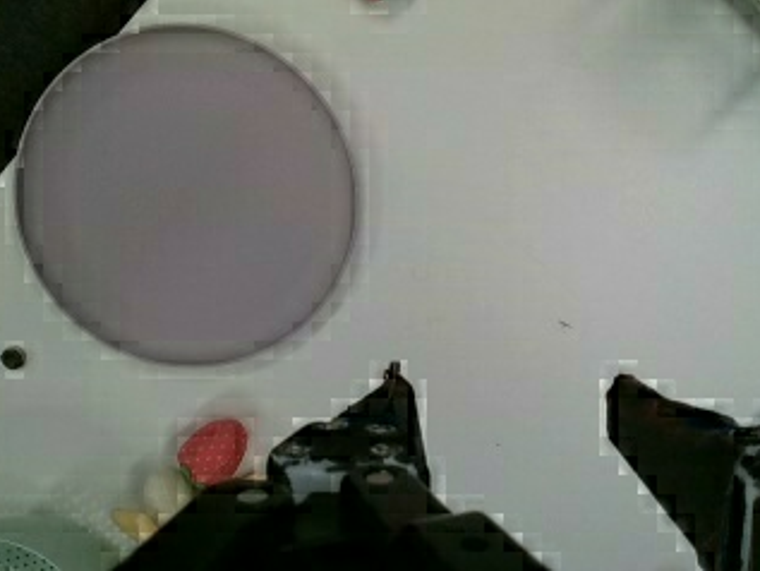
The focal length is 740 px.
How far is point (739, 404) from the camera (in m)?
0.495
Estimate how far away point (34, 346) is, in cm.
49.5
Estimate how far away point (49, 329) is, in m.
0.496
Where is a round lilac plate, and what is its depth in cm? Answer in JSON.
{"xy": [185, 195], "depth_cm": 48.5}
